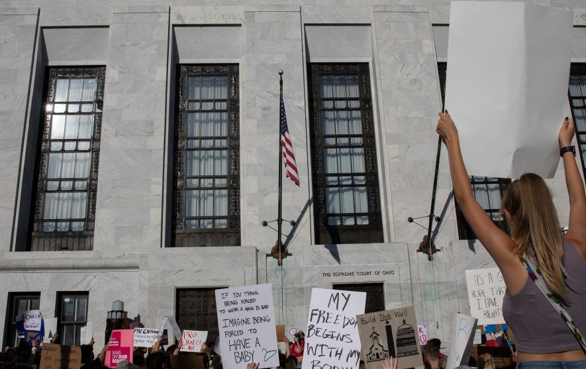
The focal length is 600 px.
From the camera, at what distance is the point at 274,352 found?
25.5 feet

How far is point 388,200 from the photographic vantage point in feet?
66.4

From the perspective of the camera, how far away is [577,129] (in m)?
22.3

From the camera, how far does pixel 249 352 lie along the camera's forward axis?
7817 mm

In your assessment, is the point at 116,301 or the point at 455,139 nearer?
the point at 455,139

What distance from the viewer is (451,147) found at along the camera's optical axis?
3.30 metres

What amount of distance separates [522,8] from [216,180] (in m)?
18.1

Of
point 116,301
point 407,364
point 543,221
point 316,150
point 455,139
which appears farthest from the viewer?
point 316,150

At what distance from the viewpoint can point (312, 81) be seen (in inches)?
884

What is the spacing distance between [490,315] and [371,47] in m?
13.8

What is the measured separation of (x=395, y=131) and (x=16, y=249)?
1321 cm

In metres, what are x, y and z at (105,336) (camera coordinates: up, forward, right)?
(-4.38, 17.34, -5.40)

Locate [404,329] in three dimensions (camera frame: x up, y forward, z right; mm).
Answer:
(-1652, 6796, 1273)

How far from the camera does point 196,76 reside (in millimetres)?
22478

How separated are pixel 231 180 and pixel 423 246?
23.0 feet

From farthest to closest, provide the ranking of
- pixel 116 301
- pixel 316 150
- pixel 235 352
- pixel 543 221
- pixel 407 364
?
1. pixel 316 150
2. pixel 116 301
3. pixel 235 352
4. pixel 407 364
5. pixel 543 221

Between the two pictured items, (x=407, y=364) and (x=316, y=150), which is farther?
(x=316, y=150)

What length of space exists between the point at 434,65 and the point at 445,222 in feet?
19.5

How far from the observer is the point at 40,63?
21883 mm

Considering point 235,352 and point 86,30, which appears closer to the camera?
point 235,352

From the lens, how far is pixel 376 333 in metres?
6.64

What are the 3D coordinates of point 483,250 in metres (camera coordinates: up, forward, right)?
(-2.14, 19.21, 6.15)

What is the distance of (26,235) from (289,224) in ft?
29.4
